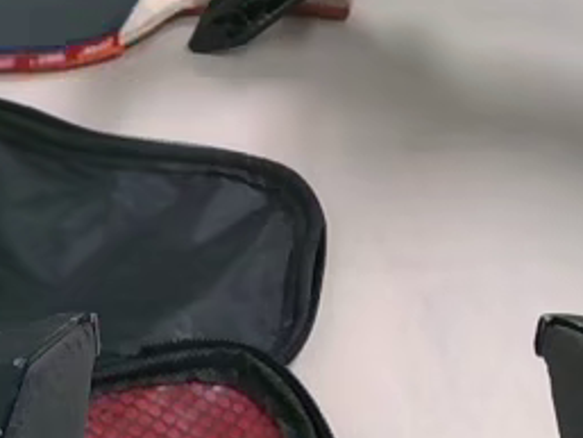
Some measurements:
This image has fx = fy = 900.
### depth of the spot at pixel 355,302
Approximately 32 cm.

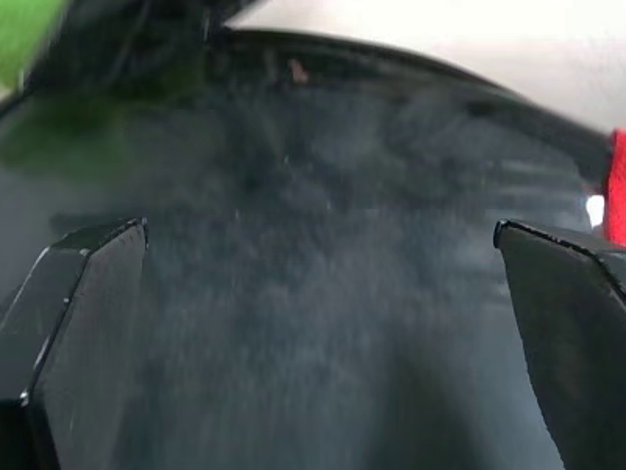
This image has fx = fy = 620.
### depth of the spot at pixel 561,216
Approximately 15 cm.

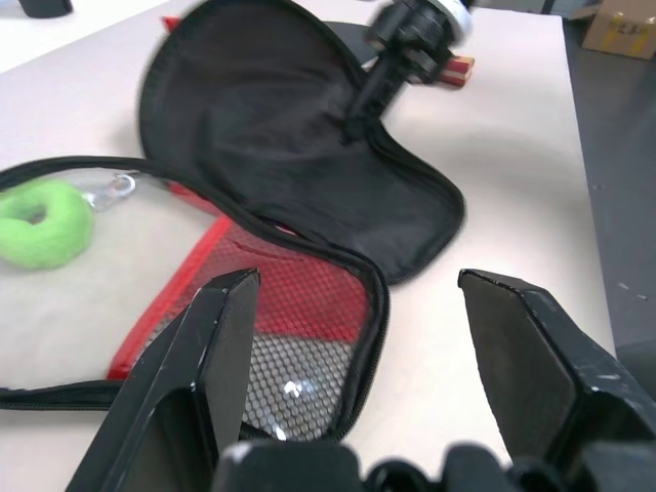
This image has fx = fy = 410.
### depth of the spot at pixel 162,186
Approximately 29 cm.

